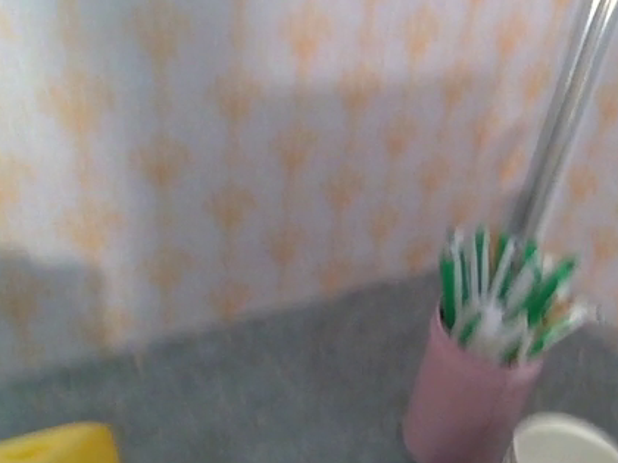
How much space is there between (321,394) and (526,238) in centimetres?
46.0

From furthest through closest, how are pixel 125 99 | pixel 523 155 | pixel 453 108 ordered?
pixel 523 155
pixel 453 108
pixel 125 99

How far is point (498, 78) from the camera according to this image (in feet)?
2.404

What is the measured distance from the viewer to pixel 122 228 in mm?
590

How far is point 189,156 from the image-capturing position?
58.4 cm

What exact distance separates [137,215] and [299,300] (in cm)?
25.6

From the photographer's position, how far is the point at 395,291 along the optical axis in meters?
0.799

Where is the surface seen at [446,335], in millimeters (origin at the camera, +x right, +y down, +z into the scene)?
(119, 90, 492)

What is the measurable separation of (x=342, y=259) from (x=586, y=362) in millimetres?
342

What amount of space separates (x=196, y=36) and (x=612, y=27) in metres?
0.548

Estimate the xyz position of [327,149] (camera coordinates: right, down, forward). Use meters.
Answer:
(0.022, -0.094, 0.661)

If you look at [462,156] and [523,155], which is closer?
[462,156]

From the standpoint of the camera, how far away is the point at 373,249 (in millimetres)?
780

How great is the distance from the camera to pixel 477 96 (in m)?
0.731

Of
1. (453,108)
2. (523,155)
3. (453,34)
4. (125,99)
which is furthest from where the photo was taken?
(523,155)

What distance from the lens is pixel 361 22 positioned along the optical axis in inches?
23.55

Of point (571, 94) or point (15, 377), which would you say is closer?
point (15, 377)

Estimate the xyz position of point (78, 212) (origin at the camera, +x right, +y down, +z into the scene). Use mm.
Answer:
(-215, -18, 560)

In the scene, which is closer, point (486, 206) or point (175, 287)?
point (175, 287)

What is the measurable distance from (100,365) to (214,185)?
227 millimetres

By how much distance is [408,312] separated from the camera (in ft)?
2.503

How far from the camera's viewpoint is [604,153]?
0.777 m

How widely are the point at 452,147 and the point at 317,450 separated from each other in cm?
42.0
